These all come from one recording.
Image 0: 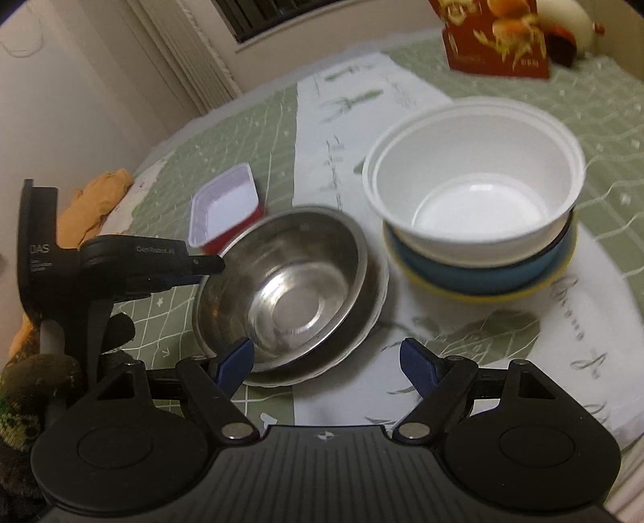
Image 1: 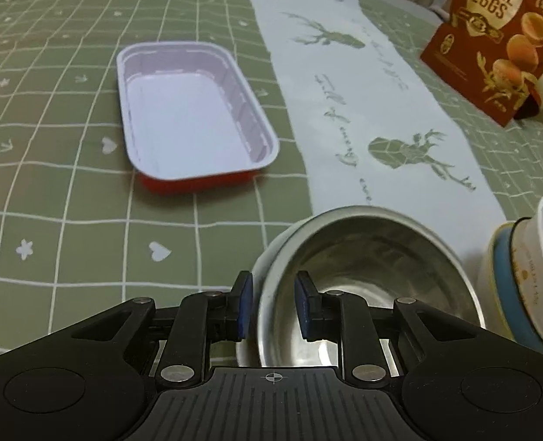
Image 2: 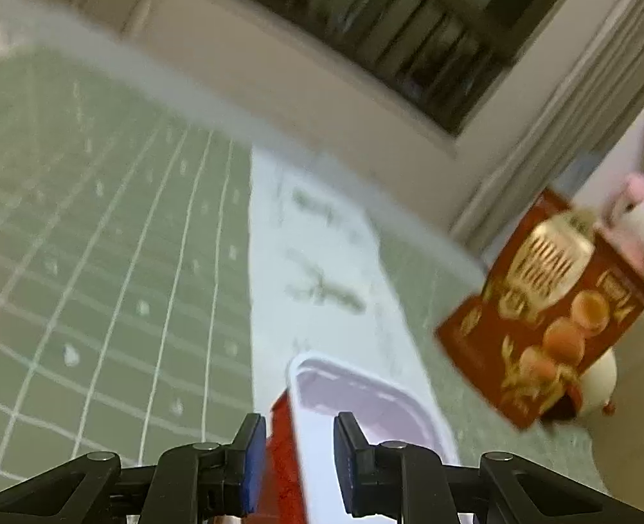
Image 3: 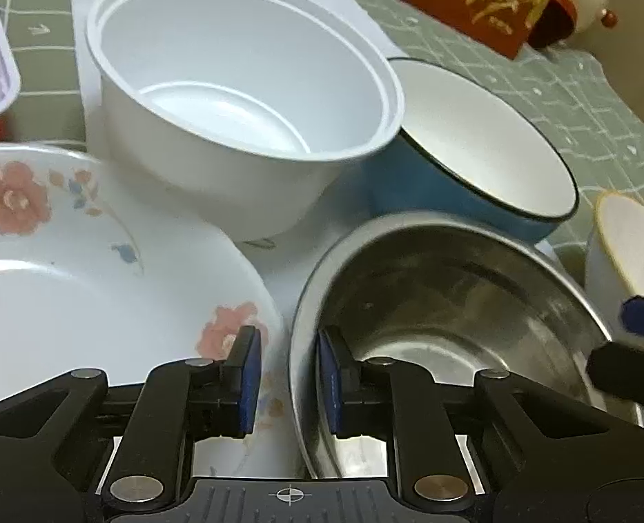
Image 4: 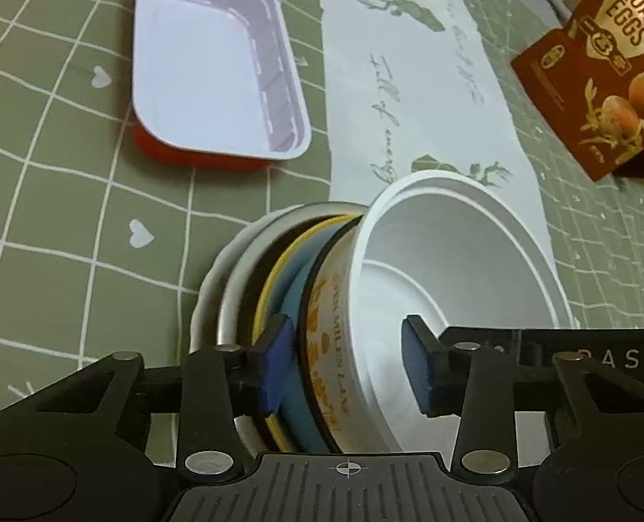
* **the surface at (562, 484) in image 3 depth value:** 2.4 inches.
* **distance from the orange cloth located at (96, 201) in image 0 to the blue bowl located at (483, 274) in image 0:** 49.9 inches.
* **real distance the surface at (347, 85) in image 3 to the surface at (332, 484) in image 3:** 9.0 inches.
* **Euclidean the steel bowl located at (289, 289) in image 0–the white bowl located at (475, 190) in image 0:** 7.7 inches.
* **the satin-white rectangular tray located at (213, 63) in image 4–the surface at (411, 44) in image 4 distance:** 11.2 inches.
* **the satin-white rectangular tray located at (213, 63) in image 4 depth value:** 12.1 inches.
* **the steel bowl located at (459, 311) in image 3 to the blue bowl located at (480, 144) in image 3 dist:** 5.5 inches.
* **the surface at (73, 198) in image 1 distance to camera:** 8.1 inches.
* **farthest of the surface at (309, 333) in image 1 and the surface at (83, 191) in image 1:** The surface at (83, 191) in image 1.
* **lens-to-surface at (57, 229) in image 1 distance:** 7.4 inches.
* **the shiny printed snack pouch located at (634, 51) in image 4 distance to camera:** 21.6 inches.
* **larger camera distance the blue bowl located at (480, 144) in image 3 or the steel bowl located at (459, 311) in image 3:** The blue bowl.
